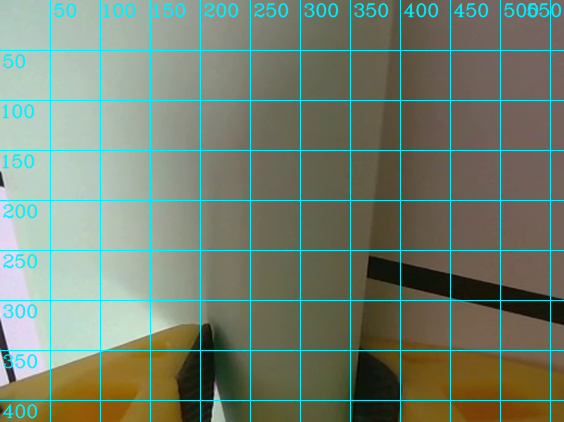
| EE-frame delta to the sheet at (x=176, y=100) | Left 17 millimetres / up 47 millimetres / forward 2 millimetres. |
